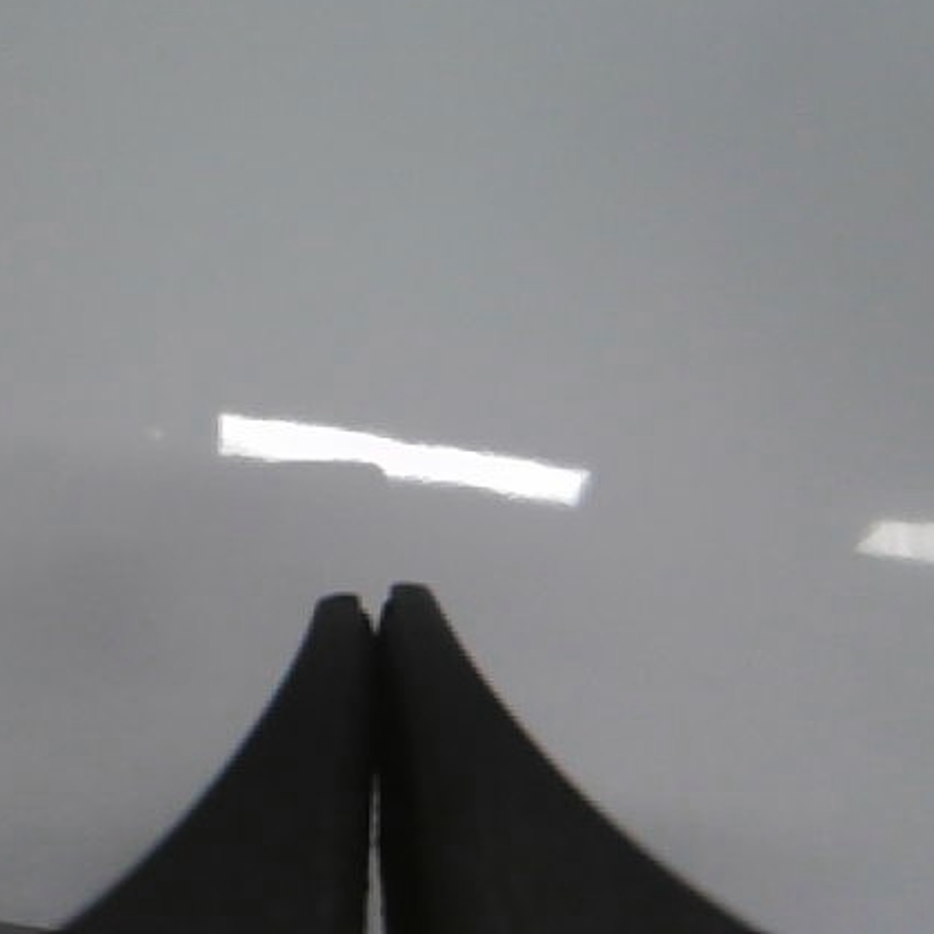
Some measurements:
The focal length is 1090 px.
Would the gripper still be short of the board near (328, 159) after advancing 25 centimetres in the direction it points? No.
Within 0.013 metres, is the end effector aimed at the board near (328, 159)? No.
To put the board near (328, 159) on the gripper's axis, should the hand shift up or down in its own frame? Up.
